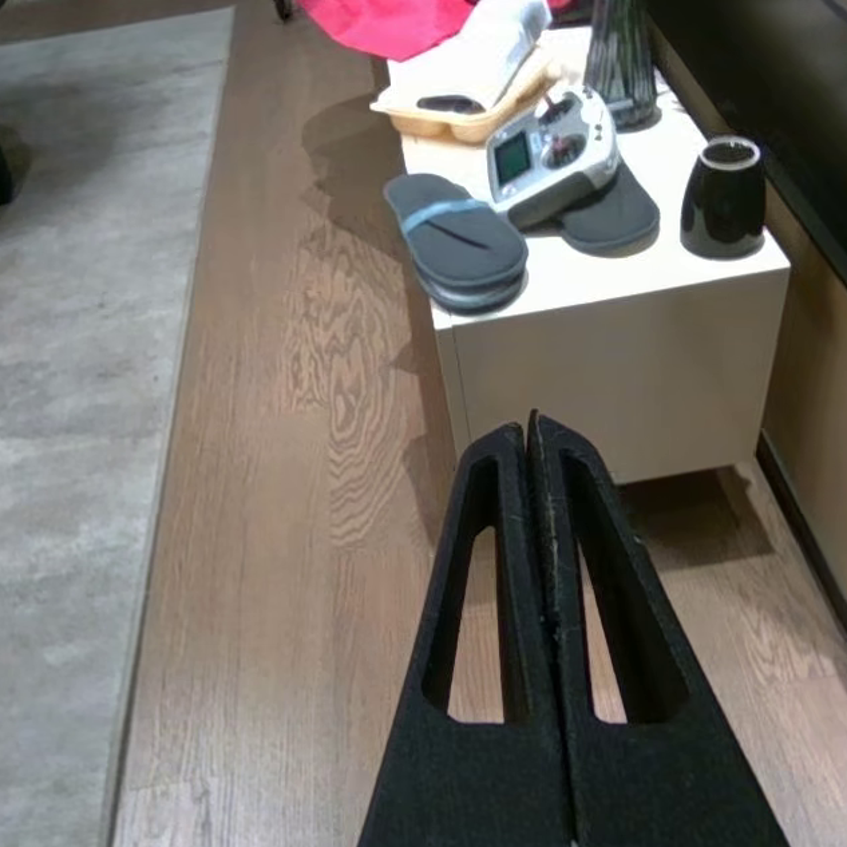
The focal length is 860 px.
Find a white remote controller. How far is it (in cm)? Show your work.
Location: (553, 155)
Opposite edges: (491, 188), (611, 119)
Span in pixels = sqrt((611 - 491)**2 + (188 - 119)**2) = 138 px
Actual span ~ 15.4 cm
Depth = focal length * actual span / span in pixels = 860 * 15.4 / 138 = 96.0 cm
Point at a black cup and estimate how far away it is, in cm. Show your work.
Location: (725, 185)
Opposite edges: (720, 258), (728, 137)
Span in pixels = sqrt((728 - 720)**2 + (258 - 137)**2) = 121 px
Actual span ~ 12.6 cm
Depth = focal length * actual span / span in pixels = 860 * 12.6 / 121 = 89.6 cm
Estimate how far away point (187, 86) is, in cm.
242.5
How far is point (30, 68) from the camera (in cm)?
265.9
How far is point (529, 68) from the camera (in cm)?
122.0
